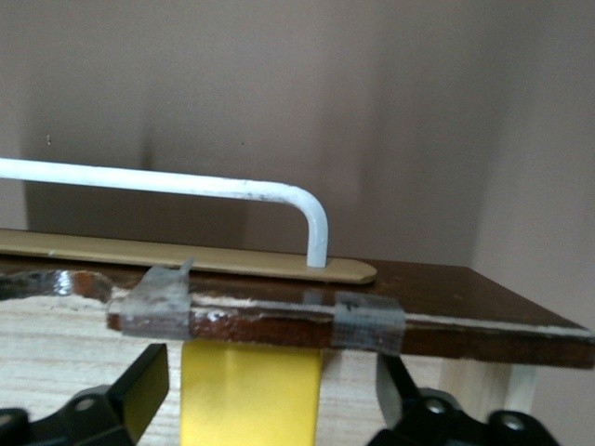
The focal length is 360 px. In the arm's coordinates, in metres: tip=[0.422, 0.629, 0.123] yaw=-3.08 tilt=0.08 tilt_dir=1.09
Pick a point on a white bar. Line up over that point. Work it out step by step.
White bar: pixel (17, 169)
Going straight down, the gripper lands at: (276, 355)
Gap right in the picture ≈ -0.089 m
Gap up in the picture ≈ 0.086 m
Picture right, in the arm's axes = (cos(yaw), sin(yaw)) = (cos(-3.08), sin(-3.08)) = (-0.998, -0.062)
Picture up, in the arm's axes = (-sin(yaw), cos(yaw)) = (0.062, -0.998)
Move = gap right · picture right + gap up · picture up = -0.089 · (-0.998, -0.062) + 0.086 · (0.062, -0.998) = (0.094, -0.080) m
Target = tip + move = (0.422, 0.629) + (0.094, -0.080) = (0.516, 0.549) m
Distance to move = √(0.094² + (-0.080)²) = 0.123 m
Lined up before moving (within 0.02 m)? 0.123 ≥ 0.02, so no
